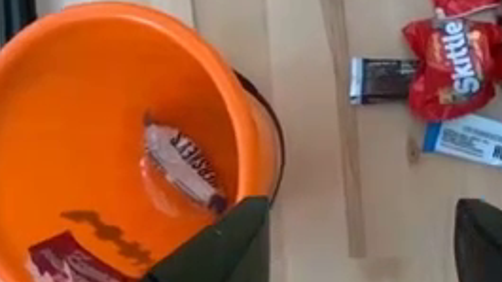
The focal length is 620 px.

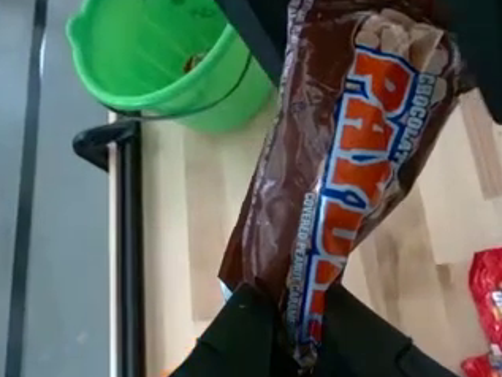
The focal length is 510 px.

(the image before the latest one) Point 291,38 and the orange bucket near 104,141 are 142 mm apart.
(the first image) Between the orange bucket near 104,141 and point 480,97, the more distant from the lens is the orange bucket near 104,141.
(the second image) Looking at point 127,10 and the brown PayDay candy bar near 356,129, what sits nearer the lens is the brown PayDay candy bar near 356,129.
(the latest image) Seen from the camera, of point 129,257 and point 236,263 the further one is point 129,257.
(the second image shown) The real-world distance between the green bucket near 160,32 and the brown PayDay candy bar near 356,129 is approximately 466 mm.
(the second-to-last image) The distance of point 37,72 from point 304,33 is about 173 mm.
